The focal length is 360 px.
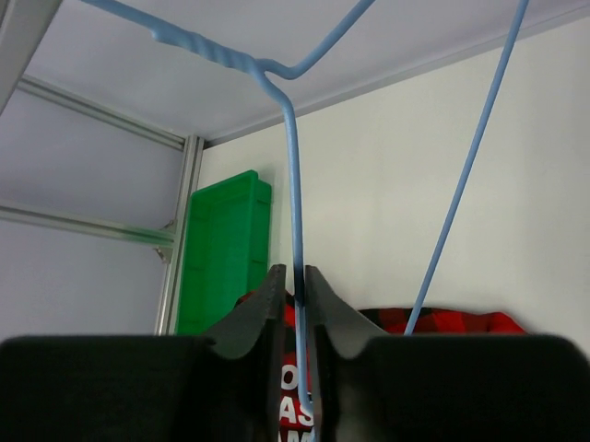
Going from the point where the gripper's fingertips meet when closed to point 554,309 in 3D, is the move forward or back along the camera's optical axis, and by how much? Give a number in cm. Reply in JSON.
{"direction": "forward", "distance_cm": 24.7}

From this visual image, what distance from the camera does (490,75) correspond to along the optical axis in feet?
1.648

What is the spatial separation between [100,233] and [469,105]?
78.6cm

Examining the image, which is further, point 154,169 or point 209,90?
point 154,169

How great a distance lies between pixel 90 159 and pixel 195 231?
0.309m

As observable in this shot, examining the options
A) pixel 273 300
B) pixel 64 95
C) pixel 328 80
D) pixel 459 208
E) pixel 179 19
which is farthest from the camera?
pixel 64 95

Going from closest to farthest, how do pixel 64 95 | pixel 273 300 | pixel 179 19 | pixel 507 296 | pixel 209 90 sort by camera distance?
pixel 273 300
pixel 507 296
pixel 179 19
pixel 209 90
pixel 64 95

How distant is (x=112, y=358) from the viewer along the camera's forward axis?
3.3cm

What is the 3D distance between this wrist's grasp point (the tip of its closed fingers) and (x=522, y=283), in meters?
0.386

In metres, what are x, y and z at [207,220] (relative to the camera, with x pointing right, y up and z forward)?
(-0.227, 0.011, 0.902)

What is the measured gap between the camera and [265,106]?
80.0 centimetres

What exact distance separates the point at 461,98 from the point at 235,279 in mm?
555

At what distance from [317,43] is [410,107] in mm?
182

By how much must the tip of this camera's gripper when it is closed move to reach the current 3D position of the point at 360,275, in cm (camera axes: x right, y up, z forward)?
(10.1, -6.2, 43.0)

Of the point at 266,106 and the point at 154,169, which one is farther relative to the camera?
the point at 154,169

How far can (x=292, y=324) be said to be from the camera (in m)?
0.532

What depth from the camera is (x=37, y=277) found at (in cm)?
75.7

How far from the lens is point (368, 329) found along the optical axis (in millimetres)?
84

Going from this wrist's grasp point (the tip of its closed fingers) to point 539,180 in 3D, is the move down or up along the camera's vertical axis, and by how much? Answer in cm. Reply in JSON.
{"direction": "up", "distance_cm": 7.3}

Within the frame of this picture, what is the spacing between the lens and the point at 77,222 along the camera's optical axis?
789mm

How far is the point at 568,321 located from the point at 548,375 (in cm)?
45.4

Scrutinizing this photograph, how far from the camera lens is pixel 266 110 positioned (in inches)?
32.24

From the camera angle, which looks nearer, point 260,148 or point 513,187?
point 513,187

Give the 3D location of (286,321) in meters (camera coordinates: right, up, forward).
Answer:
(-0.018, -0.143, 0.531)

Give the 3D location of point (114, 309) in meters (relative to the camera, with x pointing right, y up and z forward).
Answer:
(-0.450, -0.208, 0.877)

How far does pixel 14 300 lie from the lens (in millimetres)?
729

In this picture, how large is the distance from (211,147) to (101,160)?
276 millimetres
